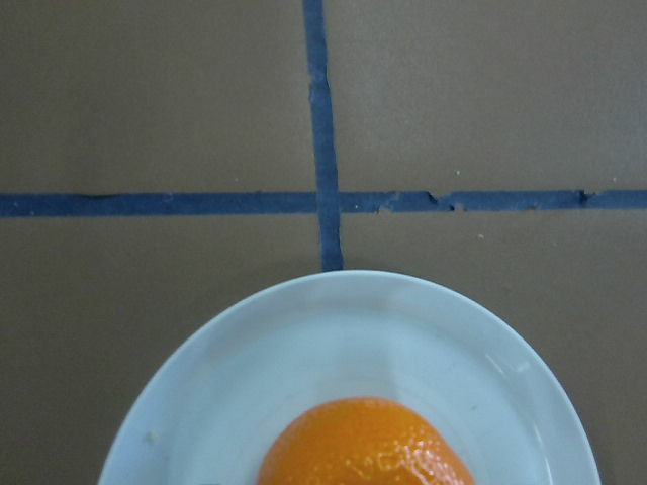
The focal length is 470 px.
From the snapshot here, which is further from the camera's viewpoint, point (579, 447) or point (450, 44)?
point (450, 44)

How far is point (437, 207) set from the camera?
215 millimetres

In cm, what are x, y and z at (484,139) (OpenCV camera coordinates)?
(7.7, -4.9, 22.6)

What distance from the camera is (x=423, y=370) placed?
0.196 meters

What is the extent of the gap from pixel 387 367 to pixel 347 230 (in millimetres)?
61

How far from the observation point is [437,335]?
0.196 meters

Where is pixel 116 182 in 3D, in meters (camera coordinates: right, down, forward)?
(-0.087, -0.025, 0.196)

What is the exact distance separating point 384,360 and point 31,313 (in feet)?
0.463

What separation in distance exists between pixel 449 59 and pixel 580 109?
0.072 meters

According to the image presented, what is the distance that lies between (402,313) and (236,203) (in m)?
0.085

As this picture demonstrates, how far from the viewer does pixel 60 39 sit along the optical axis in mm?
205

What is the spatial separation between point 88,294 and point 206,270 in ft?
0.153

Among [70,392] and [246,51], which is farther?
[246,51]

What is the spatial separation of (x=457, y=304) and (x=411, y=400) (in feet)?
0.145

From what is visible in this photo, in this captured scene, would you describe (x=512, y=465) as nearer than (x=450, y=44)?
Yes

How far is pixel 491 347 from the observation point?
0.642 ft

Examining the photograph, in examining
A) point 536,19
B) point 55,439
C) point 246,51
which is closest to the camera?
point 55,439

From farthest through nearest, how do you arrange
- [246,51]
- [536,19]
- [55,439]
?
[536,19], [246,51], [55,439]

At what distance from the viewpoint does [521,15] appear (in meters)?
0.244

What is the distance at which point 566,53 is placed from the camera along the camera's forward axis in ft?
0.797

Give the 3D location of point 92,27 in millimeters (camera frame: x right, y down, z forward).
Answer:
(-104, -96, 209)

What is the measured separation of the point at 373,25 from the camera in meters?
0.230

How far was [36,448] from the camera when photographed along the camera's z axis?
0.567ft
